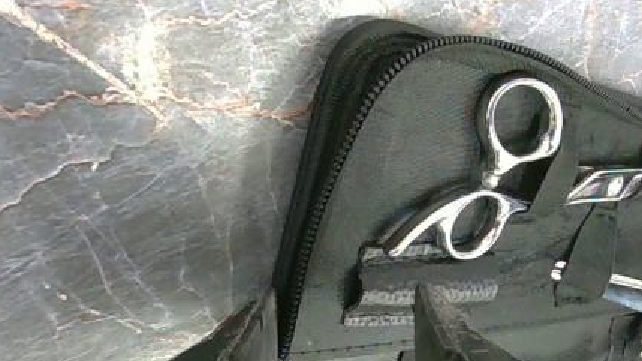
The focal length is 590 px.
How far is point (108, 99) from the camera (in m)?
0.114
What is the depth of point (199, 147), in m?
0.128
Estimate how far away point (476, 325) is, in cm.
20.5
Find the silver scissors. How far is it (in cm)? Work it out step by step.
Position in the image: (449, 207)
Opposite edges: (442, 245), (550, 86)
Apparent size = sqrt((550 - 442)^2 + (245 - 86)^2) = 192 px
Actual size ≈ 5.5 cm
Depth = focal length * actual size / apparent size = 590 * 5.5 / 192 = 16.9 cm
